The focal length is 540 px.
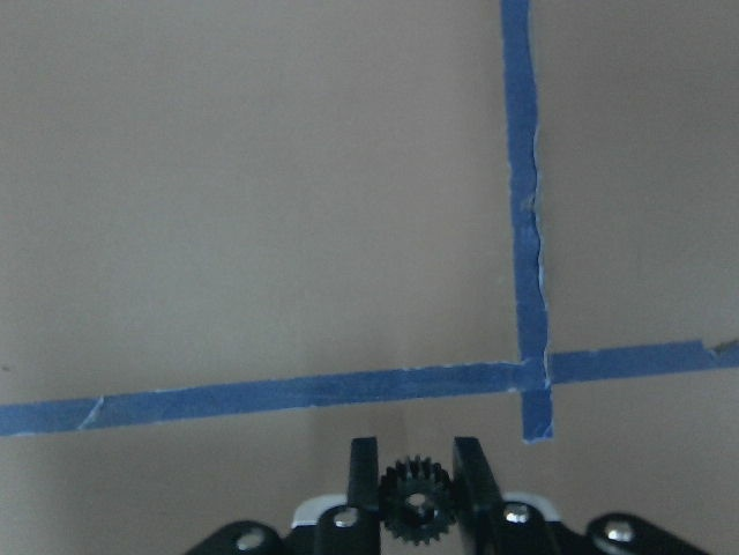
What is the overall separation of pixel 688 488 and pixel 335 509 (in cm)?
12.8

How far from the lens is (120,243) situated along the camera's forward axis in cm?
16.4

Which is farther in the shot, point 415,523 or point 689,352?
point 689,352

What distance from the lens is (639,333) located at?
0.559ft

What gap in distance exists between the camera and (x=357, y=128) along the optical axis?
16.4cm

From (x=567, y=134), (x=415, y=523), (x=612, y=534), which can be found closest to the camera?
(x=612, y=534)

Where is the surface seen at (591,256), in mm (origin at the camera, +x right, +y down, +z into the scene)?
(69, -7, 168)

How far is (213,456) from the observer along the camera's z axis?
0.556 feet

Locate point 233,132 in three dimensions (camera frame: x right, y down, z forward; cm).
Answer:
(-4.2, -4.5, 16.3)

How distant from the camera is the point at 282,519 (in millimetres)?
171

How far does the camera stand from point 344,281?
0.17m

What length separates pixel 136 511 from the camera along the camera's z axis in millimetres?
170

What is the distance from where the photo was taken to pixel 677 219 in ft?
0.55

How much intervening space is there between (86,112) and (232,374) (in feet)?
0.30

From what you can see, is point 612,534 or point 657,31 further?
point 657,31

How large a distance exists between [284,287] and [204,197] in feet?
0.12

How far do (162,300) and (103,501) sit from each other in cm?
6.7

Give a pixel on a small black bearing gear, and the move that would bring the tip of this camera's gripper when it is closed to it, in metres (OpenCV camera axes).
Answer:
[415, 510], offset (-0.001, 0.005, -0.015)
